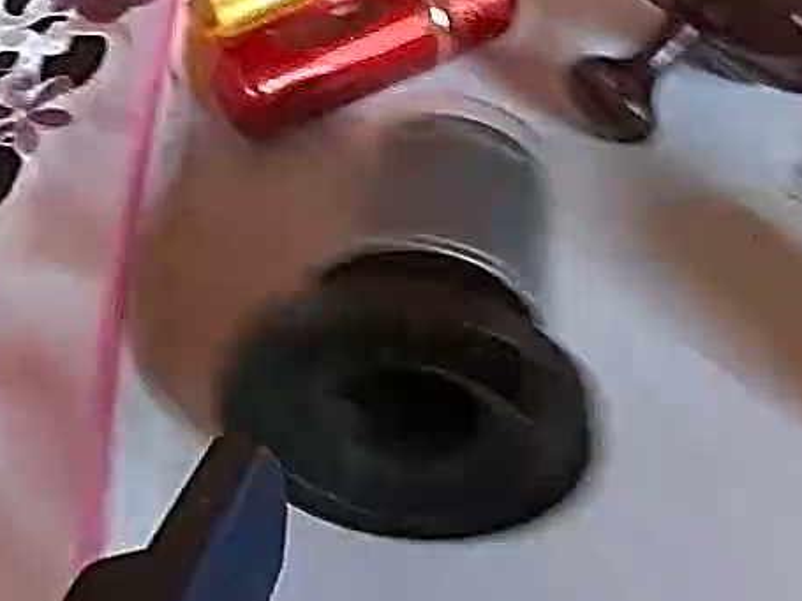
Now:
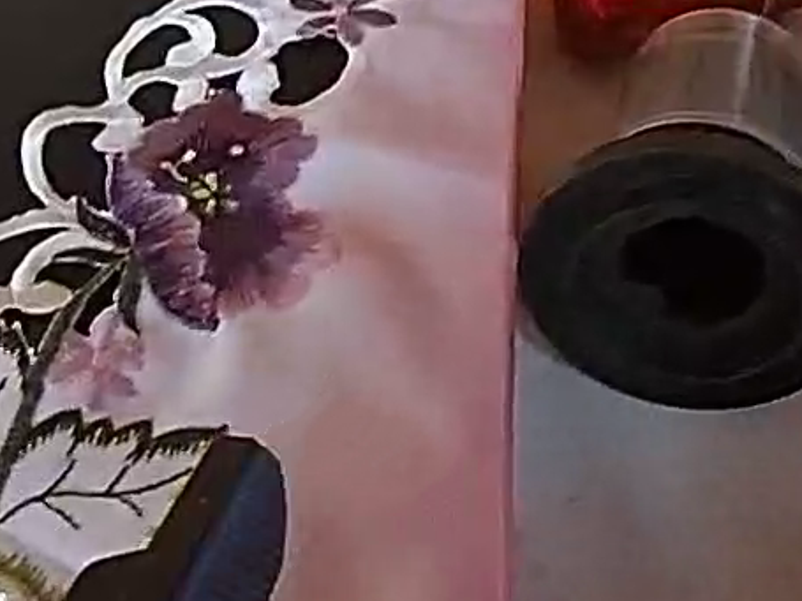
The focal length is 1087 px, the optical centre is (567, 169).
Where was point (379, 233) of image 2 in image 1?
[35, 358]
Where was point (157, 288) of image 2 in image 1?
out of view
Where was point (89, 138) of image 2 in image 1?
out of view
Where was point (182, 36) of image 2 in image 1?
out of view
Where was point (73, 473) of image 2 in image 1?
out of view
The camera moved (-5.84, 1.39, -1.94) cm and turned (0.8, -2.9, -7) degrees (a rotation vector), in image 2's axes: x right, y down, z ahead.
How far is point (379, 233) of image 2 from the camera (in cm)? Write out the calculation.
Match in image 1: (35, 358)
Lens distortion: too large to triangulate
Estimated depth ≈ 21.1 cm
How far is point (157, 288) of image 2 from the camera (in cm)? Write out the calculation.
Match in image 1: out of view, so can't triangulate
Estimated depth ≈ 19.4 cm
